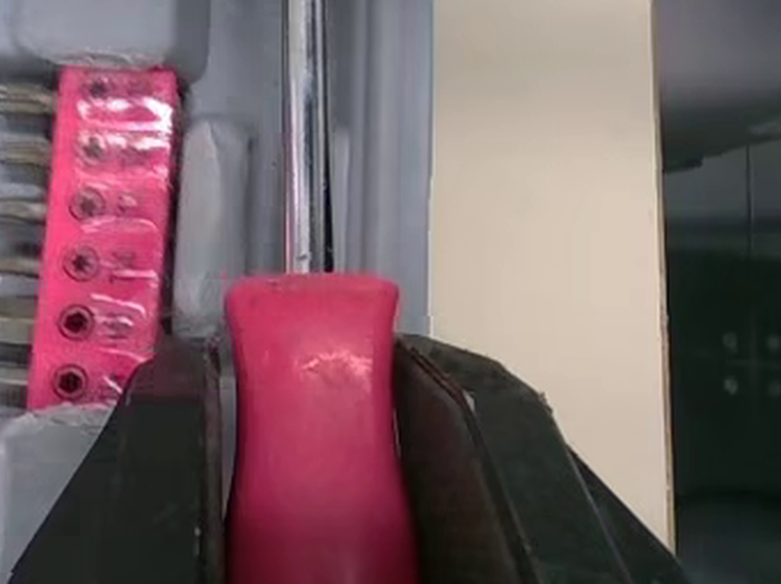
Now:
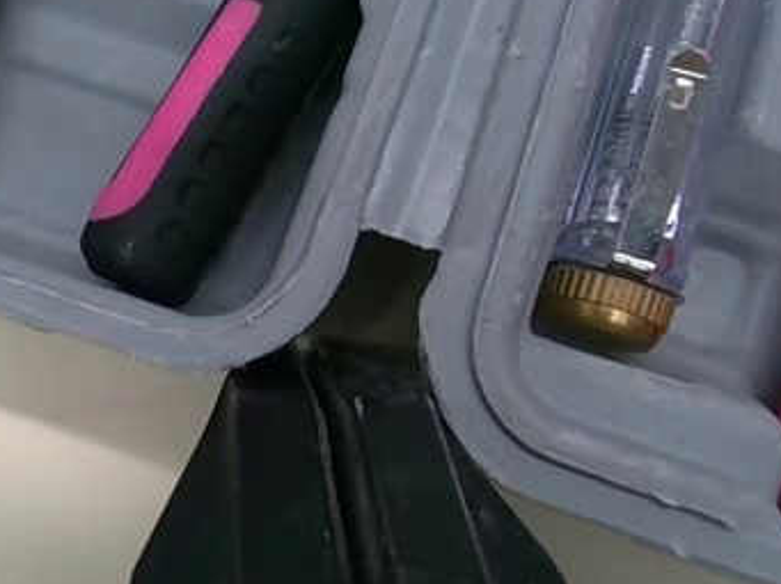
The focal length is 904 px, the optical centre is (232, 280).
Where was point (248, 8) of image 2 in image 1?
out of view
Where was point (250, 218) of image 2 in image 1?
out of view
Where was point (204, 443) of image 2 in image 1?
on the gripper
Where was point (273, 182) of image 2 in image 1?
out of view
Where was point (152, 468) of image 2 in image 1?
out of view
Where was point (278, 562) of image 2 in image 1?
on the gripper
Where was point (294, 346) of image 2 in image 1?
out of view
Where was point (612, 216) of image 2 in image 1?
out of view
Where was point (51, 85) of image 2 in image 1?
out of view
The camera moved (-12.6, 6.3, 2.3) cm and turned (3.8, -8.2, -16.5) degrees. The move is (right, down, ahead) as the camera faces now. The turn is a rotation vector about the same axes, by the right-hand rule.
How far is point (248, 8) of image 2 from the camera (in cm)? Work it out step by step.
Match in image 1: out of view, so can't triangulate
Depth by eye: about 9.6 cm
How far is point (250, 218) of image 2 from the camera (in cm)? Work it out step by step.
Match in image 1: out of view, so can't triangulate
Depth by eye: about 10.1 cm
